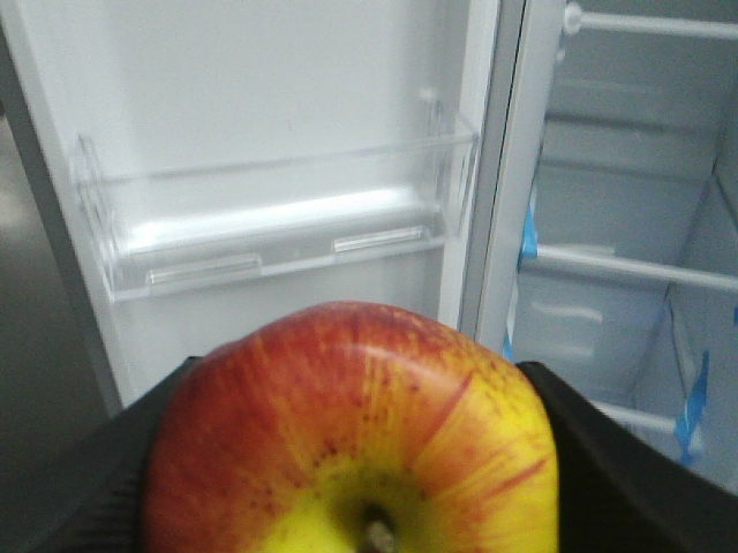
Tell me the distance between the camera and the spot at column 464, row 33. Measure in cm. Number only.
=> 43.3
How far would I have to move to get from the spot at column 668, row 460 to the spot at column 686, row 509 in a straight line? Measure in cm. Number only.
=> 1.4
What's the depth of the spot at column 435, row 508 in this frame? Measure in cm. Number only.
=> 8.3
I want to know how far the spot at column 388, row 441 is from the camera. Measure in cm. Number only.
=> 8.4
In this picture, how far from the camera is the spot at column 668, row 460? Measure in cm. Number only.
=> 8.2
